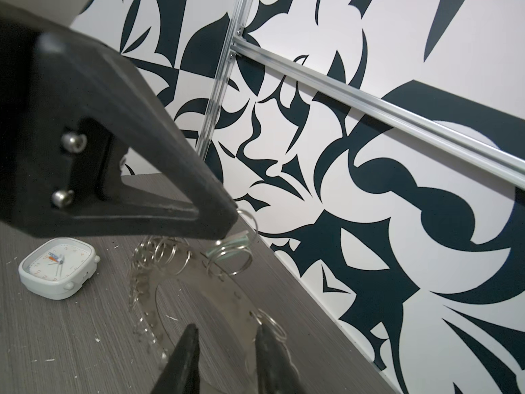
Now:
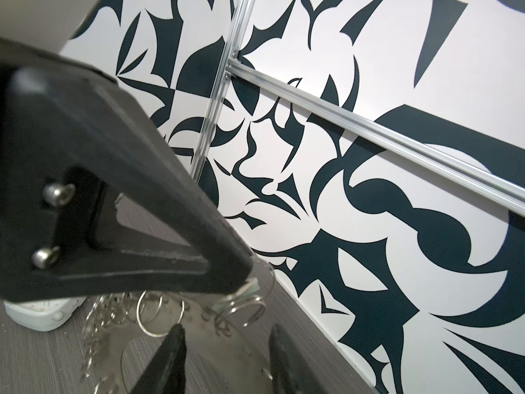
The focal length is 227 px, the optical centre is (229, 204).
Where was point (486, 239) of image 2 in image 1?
[490, 217]
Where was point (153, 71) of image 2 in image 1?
[156, 50]
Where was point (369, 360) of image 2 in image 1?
[368, 337]
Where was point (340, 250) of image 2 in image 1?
[343, 230]
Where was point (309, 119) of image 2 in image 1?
[314, 98]
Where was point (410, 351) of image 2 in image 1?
[409, 328]
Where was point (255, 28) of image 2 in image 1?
[261, 3]
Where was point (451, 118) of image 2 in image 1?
[462, 93]
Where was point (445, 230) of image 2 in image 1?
[449, 209]
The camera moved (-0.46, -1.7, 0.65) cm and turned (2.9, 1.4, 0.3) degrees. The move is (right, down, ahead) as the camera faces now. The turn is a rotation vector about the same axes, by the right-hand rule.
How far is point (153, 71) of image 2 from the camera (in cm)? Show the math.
In image 1: (156, 50)
Lens distortion: small, but non-square pixels can throw off triangulation
Depth ≈ 60.6 cm
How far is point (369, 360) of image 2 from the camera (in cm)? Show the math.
In image 1: (368, 337)
Lens distortion: small, but non-square pixels can throw off triangulation
Depth ≈ 49.9 cm
